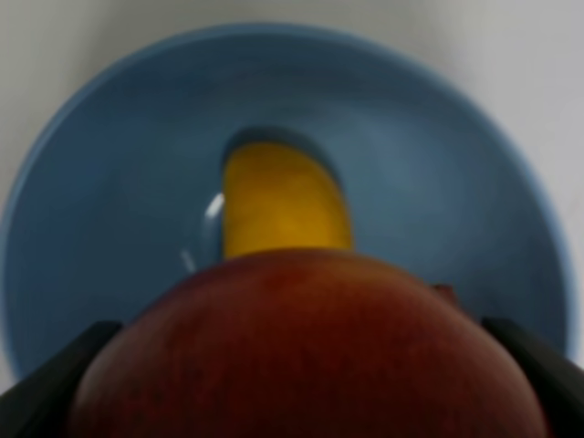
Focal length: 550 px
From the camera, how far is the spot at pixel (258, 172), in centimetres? Approx. 23.7 centimetres.
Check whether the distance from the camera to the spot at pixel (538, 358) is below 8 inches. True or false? True.
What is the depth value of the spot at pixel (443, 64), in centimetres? Approx. 26.0 centimetres.
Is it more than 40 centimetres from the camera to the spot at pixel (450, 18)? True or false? False.
